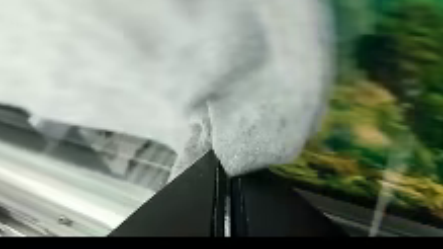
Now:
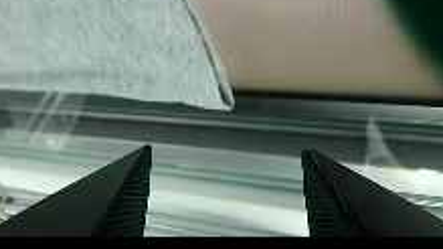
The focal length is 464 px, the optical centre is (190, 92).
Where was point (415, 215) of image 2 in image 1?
on the gripper
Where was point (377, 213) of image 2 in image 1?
on the gripper
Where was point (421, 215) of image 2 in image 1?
on the gripper
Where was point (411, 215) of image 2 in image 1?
on the gripper
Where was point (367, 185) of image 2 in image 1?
on the gripper
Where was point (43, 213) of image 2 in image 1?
on the gripper
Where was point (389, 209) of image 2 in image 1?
on the gripper
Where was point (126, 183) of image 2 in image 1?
on the gripper
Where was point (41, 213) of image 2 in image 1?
on the gripper
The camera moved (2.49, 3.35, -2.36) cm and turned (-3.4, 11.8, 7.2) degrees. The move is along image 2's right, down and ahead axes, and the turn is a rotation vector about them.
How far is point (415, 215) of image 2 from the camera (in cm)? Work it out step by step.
Same point in image 1: it moves with the camera, so can't triangulate
Depth by eye ≈ 10.9 cm
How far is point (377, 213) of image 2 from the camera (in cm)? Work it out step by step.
Same point in image 1: it moves with the camera, so can't triangulate
Depth by eye ≈ 11.0 cm
